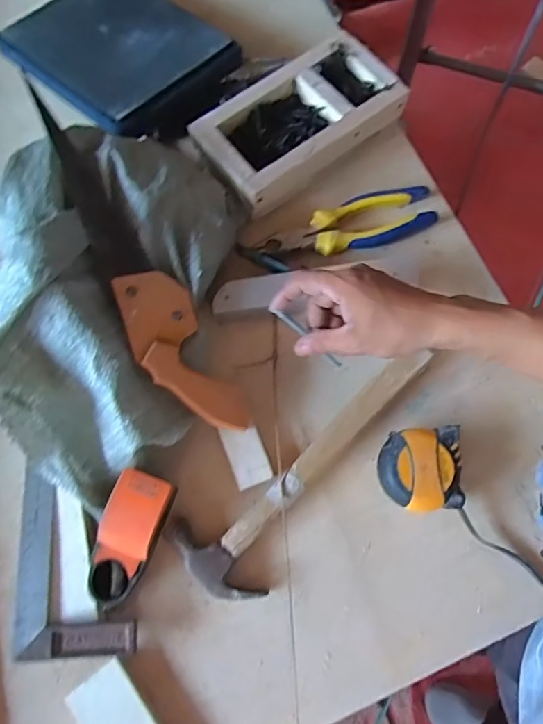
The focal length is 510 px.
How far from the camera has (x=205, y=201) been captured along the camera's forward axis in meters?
0.508

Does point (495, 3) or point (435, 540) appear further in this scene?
point (495, 3)

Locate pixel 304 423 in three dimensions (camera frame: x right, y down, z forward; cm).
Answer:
(3.3, 6.1, 50.5)

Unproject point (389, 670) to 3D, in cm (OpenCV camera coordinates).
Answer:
(10.3, 26.9, 44.5)

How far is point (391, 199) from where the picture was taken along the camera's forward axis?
0.552 m

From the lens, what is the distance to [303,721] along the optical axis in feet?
1.380

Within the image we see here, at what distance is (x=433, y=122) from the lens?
1402mm

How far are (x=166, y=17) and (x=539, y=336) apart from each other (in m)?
0.525

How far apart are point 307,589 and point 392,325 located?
0.249 meters

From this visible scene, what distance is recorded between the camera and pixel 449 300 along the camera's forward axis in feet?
1.322

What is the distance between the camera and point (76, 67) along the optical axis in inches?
21.48

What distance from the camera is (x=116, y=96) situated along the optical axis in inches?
20.99

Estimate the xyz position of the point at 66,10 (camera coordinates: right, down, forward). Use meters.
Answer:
(-0.234, -0.401, 0.583)

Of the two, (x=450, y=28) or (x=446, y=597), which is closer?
(x=446, y=597)

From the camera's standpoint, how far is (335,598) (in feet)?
1.512

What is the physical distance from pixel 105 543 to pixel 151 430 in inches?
4.23

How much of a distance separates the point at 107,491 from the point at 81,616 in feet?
0.350

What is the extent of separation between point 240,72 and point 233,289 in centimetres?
27.5

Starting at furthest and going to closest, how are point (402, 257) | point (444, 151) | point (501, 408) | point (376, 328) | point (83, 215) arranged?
1. point (444, 151)
2. point (402, 257)
3. point (501, 408)
4. point (83, 215)
5. point (376, 328)

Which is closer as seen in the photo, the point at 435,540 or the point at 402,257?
the point at 435,540

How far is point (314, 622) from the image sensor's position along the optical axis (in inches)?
17.86

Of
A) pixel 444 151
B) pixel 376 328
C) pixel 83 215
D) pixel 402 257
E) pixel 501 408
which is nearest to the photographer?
pixel 376 328

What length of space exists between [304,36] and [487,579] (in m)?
0.634
